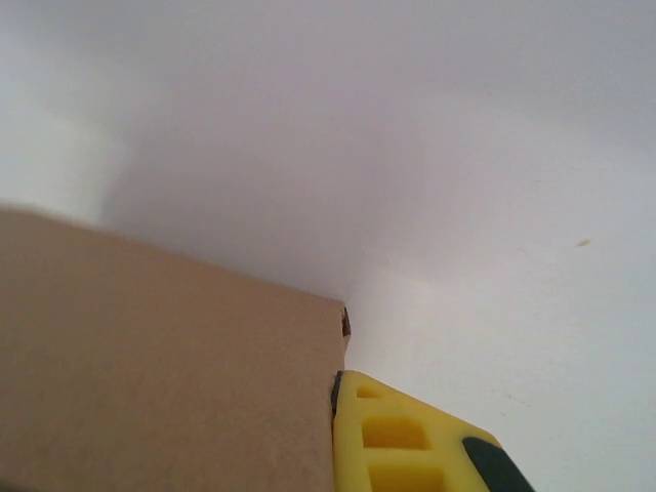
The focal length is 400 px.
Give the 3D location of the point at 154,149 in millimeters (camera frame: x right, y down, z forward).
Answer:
(-93, -51, 210)

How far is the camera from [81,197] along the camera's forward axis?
0.719 feet

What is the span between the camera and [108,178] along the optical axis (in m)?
0.216

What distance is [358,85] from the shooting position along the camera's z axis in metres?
0.193

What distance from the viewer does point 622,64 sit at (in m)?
0.178

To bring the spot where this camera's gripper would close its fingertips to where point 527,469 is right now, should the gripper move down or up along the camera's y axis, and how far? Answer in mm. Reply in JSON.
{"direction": "down", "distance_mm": 83}

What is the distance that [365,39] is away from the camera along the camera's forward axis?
0.190 meters

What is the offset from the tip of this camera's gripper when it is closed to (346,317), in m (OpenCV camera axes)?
(0.008, 0.001, 0.113)

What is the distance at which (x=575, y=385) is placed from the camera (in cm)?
20.1

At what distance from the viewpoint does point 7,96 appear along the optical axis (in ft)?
0.710

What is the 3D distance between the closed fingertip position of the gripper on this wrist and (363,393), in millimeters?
14

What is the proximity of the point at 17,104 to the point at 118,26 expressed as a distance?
2.85 inches

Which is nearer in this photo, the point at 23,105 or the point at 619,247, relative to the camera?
the point at 619,247

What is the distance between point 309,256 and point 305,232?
1.3cm

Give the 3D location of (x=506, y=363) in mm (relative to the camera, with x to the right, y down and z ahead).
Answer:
(90, 60, 203)

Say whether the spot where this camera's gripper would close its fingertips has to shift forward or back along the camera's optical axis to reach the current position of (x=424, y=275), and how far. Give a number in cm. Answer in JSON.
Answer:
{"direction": "forward", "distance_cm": 10.8}

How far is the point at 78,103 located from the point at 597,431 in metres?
0.321

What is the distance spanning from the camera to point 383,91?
0.630 feet

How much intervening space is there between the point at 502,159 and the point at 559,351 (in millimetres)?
100

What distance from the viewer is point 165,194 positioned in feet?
0.698

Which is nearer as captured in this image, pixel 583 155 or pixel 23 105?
pixel 583 155

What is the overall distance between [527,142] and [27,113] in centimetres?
26.1

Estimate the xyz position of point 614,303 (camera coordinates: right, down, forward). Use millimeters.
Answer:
(138, 29, 193)

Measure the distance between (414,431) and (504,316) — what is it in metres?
0.149
